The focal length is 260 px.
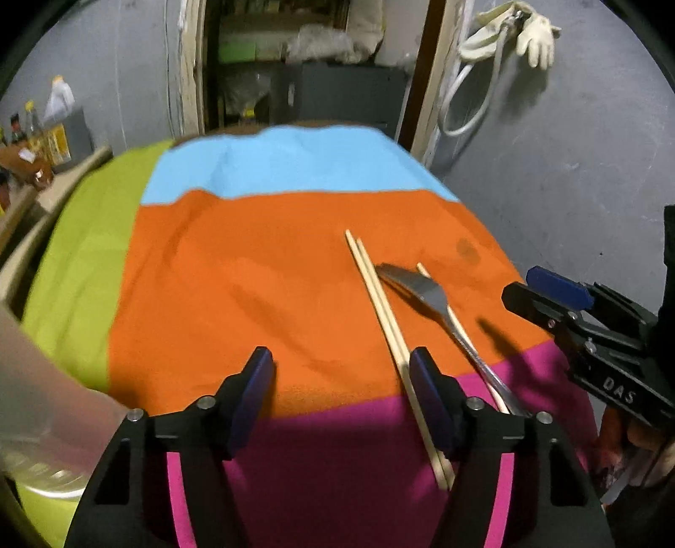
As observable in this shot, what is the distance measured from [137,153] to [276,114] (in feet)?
3.343

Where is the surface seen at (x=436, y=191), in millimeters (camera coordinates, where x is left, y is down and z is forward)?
(-113, -109, 274)

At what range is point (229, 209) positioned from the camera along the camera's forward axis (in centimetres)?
20.3

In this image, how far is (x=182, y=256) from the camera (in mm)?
163

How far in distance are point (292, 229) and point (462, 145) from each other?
82.4 centimetres

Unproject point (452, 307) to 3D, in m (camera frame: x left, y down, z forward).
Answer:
(-0.082, 0.017, 0.175)

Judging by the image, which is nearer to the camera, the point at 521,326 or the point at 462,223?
the point at 521,326

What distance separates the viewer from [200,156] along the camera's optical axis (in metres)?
0.249

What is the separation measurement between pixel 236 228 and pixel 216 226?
0.057 ft

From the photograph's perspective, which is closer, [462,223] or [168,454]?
[168,454]

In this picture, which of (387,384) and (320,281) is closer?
(387,384)

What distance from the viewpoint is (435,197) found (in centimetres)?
26.0

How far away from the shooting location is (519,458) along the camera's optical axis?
5.6 cm

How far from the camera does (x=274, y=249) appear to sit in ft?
0.604

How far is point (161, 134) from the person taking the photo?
1.449 ft

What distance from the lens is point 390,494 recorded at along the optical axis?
0.308 ft

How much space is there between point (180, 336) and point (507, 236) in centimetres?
82.8

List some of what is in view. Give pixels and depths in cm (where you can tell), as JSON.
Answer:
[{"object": "single wooden chopstick", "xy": [423, 270]}, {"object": "metal fork", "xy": [426, 291], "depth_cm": 16.2}, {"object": "translucent container", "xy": [47, 401]}, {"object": "striped cloth", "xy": [253, 261], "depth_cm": 17.4}]
